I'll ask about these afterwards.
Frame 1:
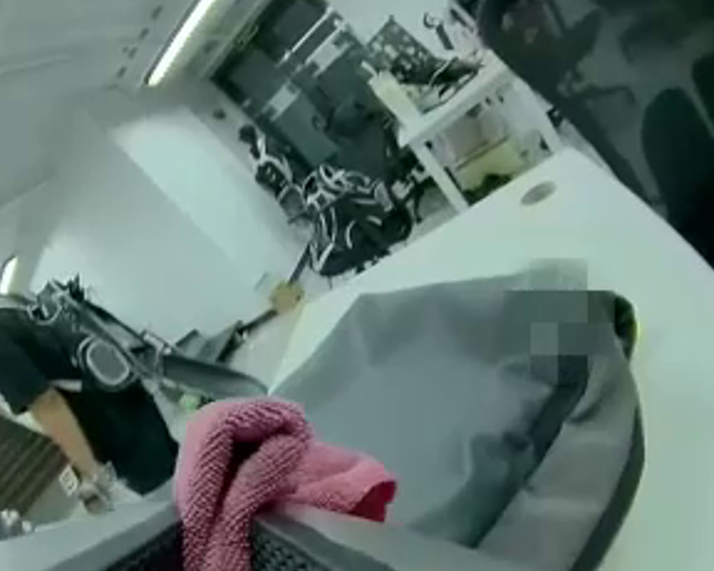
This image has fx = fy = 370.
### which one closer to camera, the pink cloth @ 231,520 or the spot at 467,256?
The pink cloth @ 231,520 is nearer the lens.

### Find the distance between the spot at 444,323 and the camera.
Its depth is about 1.0ft.

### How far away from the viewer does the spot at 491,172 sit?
It's about 8.7ft away.

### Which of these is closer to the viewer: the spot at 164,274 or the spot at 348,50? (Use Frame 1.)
The spot at 164,274 is the nearer one.

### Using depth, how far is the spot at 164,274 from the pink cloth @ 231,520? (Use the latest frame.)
Roughly 13.3ft in a straight line.

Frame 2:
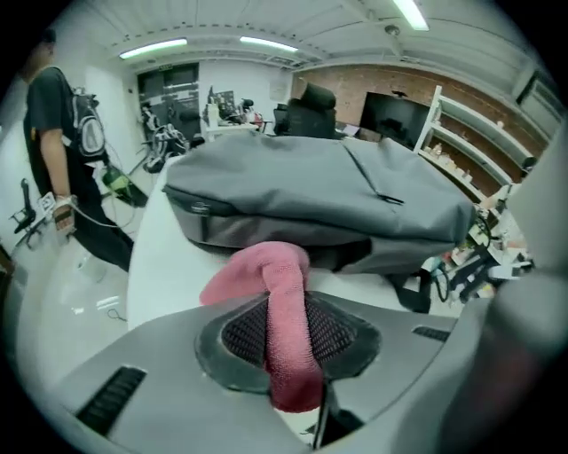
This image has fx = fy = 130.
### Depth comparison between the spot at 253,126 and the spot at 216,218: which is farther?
The spot at 253,126, by depth.

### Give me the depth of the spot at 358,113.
It's about 7.4ft away.

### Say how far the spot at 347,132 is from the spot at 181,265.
~11.4ft

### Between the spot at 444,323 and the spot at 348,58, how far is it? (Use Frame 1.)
I'd say 17.4ft.

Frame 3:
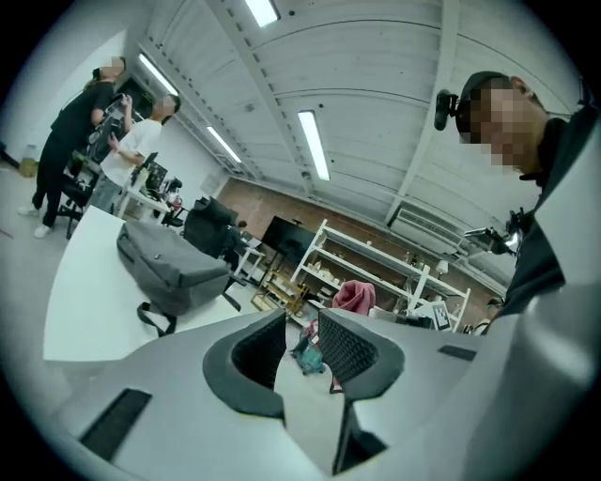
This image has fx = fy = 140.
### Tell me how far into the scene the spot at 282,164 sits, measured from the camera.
11.3ft, roughly.

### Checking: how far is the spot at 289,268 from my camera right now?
It's about 10.9ft away.

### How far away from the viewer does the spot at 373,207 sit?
Estimated at 10.0ft.

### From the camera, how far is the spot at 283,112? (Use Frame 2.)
That's 9.2ft.

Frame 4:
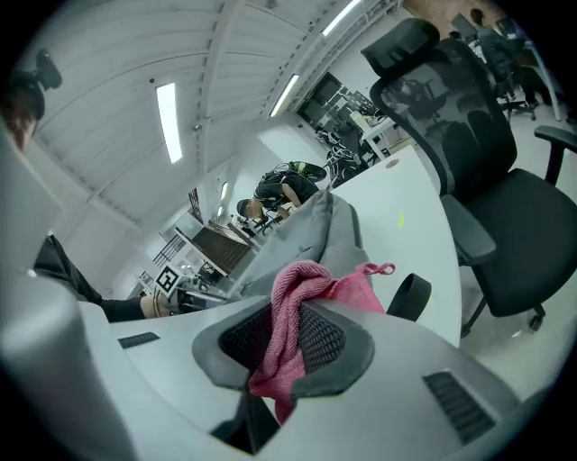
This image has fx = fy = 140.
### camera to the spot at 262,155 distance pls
Maybe 11.3ft.

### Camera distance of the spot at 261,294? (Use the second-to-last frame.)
8.4ft or so.

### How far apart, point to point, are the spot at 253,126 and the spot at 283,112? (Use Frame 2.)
roughly 7.2ft

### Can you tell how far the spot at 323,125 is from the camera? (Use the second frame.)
Roughly 2.6ft from the viewpoint.

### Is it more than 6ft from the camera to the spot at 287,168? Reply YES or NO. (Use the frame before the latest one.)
YES.

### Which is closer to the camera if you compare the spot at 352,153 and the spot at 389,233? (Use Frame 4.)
The spot at 389,233, it seems.

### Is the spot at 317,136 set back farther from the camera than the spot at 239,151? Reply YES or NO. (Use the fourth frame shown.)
YES.

